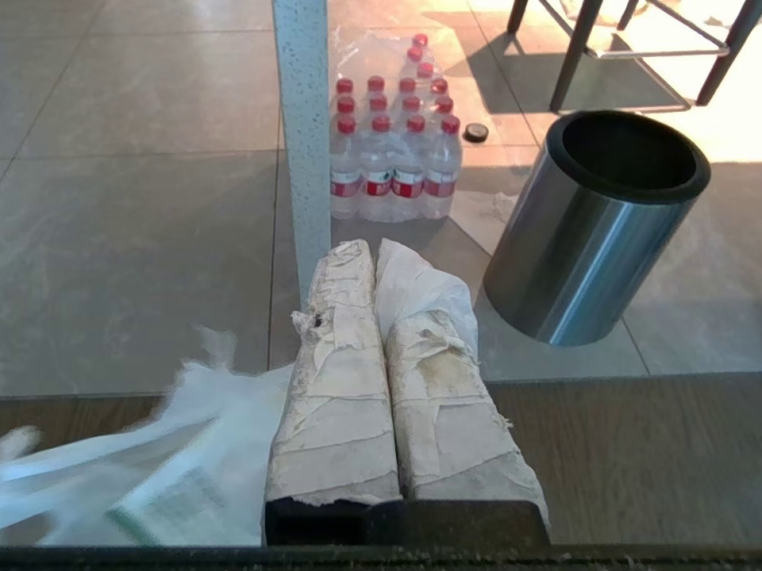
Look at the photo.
[INFO] the steel cylinder bin width estimate: 21.4 cm.
[INFO] the steel cylinder bin longest dimension: 37.1 cm.
[INFO] the steel cylinder bin observed depth: 79.8 cm.
